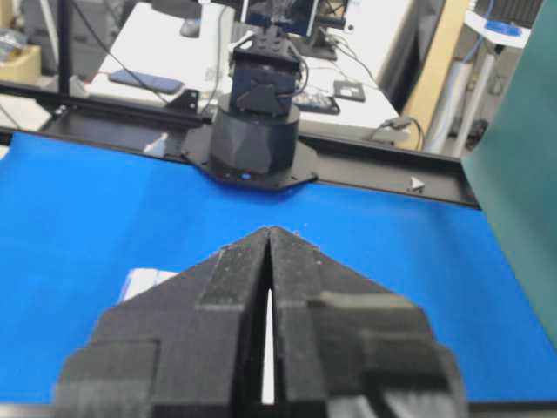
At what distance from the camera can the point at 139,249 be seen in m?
0.551

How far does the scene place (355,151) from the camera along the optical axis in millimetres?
853

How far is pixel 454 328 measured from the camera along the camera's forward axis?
521 millimetres

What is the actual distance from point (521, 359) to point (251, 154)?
1.164 ft

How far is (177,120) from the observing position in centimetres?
84.9

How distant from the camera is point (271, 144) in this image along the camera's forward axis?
0.656 meters

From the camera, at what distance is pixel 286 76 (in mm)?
607

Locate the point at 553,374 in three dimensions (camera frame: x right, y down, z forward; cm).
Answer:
(24.0, 13.5, 48.6)

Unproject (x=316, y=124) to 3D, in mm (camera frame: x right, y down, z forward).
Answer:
(74, -166, 1010)

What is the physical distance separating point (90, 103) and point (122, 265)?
42.4 cm

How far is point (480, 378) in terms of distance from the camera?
475 millimetres

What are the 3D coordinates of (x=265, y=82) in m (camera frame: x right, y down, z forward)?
(-0.010, -0.146, 0.613)

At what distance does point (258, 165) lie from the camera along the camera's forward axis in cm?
66.7

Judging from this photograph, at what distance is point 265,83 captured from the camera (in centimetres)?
61.3
